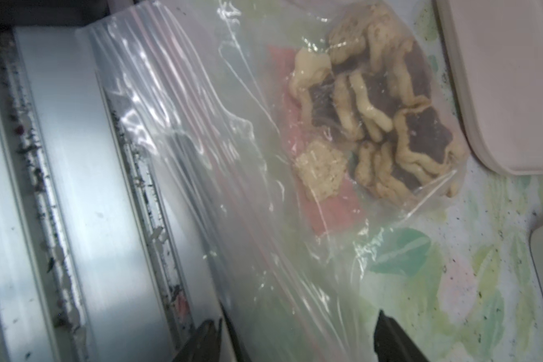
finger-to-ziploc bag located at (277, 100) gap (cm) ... 9.5
